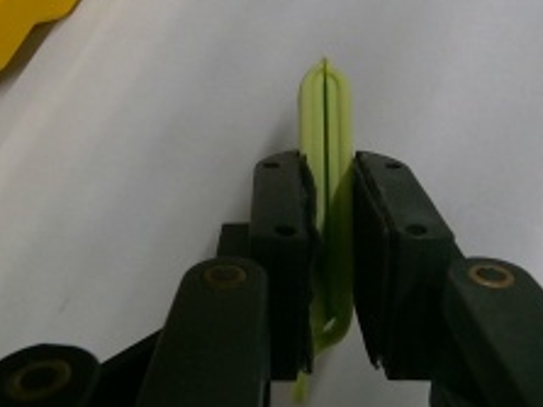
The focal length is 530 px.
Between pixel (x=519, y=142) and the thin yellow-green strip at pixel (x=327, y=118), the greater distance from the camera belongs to pixel (x=519, y=142).
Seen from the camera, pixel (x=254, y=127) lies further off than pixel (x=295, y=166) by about four centimetres.
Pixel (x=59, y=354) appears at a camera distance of six centimetres.
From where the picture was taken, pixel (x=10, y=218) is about fourteen centimetres away.
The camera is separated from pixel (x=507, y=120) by thirteen centimetres.
